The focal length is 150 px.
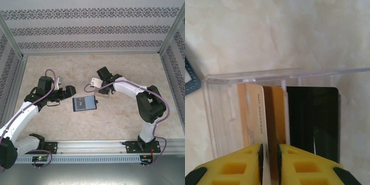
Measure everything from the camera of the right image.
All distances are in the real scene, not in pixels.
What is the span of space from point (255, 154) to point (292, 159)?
19mm

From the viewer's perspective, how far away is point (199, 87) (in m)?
0.120

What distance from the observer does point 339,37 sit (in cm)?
17.1

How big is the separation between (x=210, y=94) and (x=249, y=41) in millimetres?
58

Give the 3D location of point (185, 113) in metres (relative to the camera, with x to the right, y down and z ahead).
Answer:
(-0.077, 0.017, 0.121)

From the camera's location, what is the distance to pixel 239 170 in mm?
70

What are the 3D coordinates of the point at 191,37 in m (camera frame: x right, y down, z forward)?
(-0.068, -0.043, 0.116)

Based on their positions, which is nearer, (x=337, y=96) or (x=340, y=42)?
(x=337, y=96)

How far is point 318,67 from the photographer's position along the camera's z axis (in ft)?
0.544

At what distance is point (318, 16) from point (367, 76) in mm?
100

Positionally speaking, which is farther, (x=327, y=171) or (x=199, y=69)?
(x=199, y=69)

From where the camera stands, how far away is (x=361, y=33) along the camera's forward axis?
0.599ft

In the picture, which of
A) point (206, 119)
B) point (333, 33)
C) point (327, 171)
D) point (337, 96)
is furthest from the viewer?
point (333, 33)

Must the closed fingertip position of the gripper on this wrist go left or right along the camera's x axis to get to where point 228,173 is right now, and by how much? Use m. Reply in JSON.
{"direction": "left", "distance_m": 0.019}

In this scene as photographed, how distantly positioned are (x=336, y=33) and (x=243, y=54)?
10.6 centimetres

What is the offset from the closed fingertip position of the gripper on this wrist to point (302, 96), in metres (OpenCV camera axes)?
(0.022, -0.033, 0.016)

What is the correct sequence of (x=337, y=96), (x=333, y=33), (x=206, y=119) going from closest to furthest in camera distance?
(x=337, y=96), (x=206, y=119), (x=333, y=33)

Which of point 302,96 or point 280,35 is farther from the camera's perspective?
point 280,35

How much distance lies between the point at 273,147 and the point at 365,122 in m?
0.166

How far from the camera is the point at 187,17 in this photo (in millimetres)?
114

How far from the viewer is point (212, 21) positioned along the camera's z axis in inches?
4.76

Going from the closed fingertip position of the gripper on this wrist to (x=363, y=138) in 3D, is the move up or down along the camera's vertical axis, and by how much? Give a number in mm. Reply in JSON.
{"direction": "down", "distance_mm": 26}

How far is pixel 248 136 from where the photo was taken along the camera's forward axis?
0.405ft

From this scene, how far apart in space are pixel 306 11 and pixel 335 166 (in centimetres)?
14.2

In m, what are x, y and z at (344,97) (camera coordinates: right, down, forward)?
(0.081, 0.006, 0.186)

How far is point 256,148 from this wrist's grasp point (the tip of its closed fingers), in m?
0.015

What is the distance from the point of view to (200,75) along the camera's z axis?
0.122 meters
